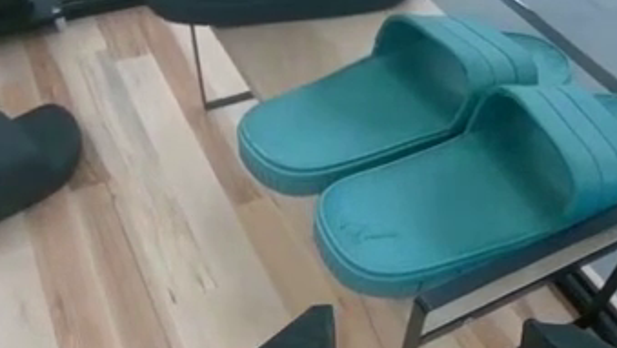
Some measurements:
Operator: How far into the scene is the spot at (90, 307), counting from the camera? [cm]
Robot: 50.2 cm
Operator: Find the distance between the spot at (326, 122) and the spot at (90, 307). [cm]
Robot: 26.2 cm
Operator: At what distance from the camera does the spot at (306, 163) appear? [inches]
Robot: 14.6 in
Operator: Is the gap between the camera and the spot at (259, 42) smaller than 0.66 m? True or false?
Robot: true
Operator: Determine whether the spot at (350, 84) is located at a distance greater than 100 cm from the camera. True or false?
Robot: false
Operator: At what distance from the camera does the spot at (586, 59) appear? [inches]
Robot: 86.9 in
